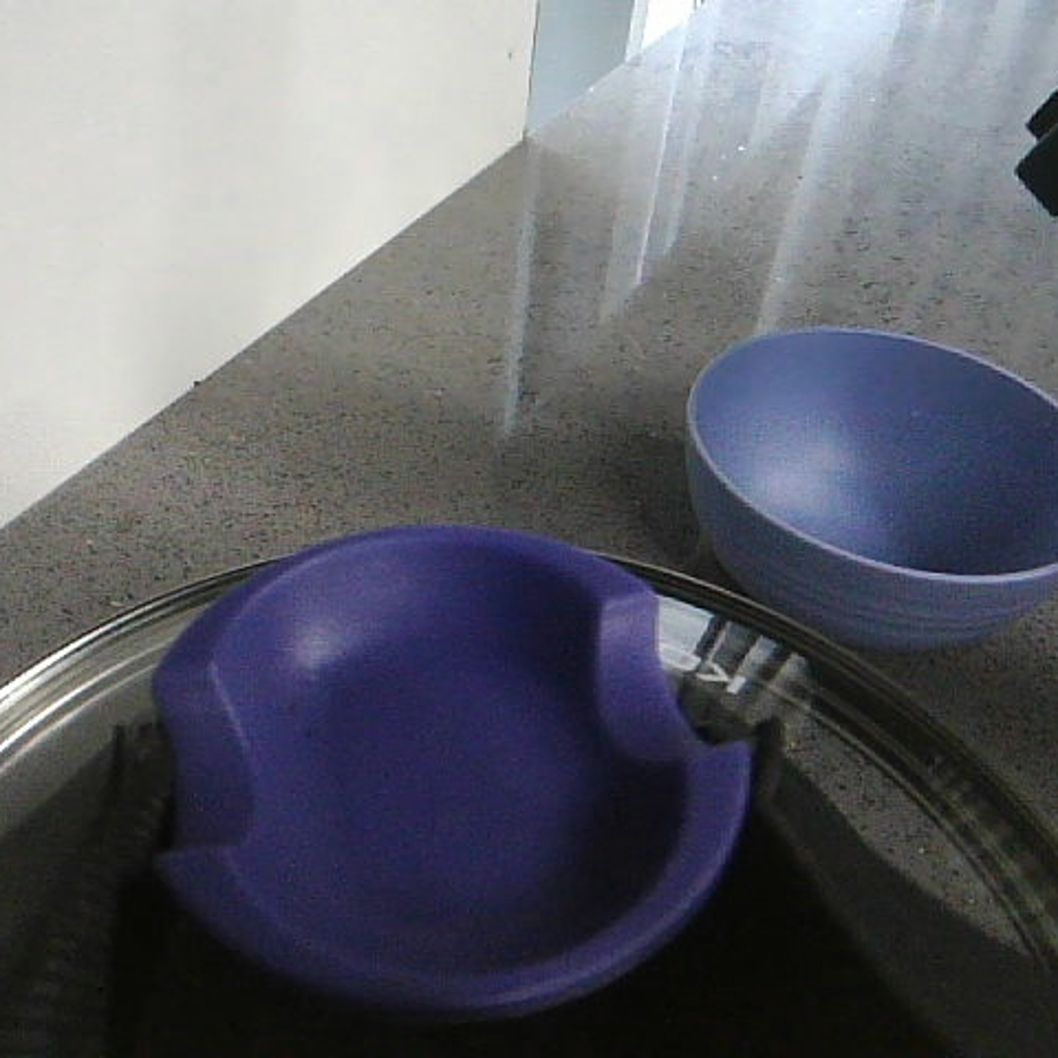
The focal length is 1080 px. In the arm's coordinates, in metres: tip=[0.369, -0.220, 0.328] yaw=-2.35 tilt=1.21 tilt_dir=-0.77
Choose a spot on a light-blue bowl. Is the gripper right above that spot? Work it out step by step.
Light-blue bowl: at (891, 490)
Where the gripper would land: (431, 794)
Offset right in the picture ~ 0.195 m
Offset up in the picture ~ 0.280 m
Picture right, in the arm's axes = (cos(yaw), sin(yaw)) = (cos(-2.35), sin(-2.35)) = (-0.703, -0.711)
Picture up, in the arm's axes = (-sin(yaw), cos(yaw)) = (0.711, -0.703)
Move = offset right * picture right + offset up * picture up = 0.195 * (-0.703, -0.711) + 0.280 * (0.711, -0.703) = (0.062, -0.335) m
New position = tip + move = (0.369, -0.220) + (0.062, -0.335) = (0.431, -0.555) m
Distance to move = sqrt(0.062**2 + (-0.335)**2) = 0.341 m
Lined up (within 0.02 m)? 0.341 >= 0.02, so no
